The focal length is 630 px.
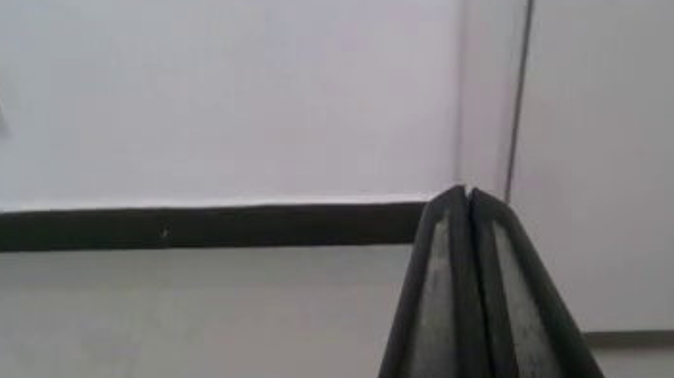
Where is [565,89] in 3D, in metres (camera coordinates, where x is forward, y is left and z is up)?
(0.453, -0.168, 0.074)

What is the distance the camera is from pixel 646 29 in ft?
1.384

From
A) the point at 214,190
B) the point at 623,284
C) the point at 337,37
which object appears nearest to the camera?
the point at 623,284

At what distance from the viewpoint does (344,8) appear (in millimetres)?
734

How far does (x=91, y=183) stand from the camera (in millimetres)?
907

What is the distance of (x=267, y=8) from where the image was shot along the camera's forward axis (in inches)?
29.18

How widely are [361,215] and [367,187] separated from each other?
46 mm

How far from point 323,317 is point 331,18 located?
1.270ft

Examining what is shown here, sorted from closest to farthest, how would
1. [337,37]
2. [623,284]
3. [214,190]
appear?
[623,284]
[337,37]
[214,190]

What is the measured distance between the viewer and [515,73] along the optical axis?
1.461 ft

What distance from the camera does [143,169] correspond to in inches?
34.98

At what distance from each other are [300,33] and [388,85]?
0.401 feet

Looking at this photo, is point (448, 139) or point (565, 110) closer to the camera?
point (565, 110)

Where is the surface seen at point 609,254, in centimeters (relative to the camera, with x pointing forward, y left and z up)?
(56.1, -25.5, -6.1)

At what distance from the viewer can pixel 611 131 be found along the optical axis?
47.5 centimetres

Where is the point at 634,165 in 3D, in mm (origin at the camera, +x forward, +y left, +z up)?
(495, -245, 20)

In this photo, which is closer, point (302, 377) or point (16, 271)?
point (302, 377)

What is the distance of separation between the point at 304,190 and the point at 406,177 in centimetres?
14.3

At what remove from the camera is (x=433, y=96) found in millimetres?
793

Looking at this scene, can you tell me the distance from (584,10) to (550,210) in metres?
0.179

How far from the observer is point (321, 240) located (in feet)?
3.064

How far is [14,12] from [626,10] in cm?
66.0

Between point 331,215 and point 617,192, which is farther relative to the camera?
point 331,215
